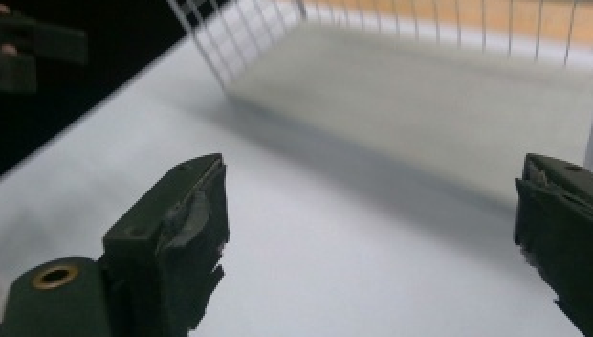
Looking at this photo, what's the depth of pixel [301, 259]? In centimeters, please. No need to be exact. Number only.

34

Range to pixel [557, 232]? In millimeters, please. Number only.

78

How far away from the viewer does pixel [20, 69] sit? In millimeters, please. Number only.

284

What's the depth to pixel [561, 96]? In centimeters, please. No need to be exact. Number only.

32

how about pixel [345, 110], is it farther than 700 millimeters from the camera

No

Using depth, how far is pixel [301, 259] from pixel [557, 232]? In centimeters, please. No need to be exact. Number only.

27

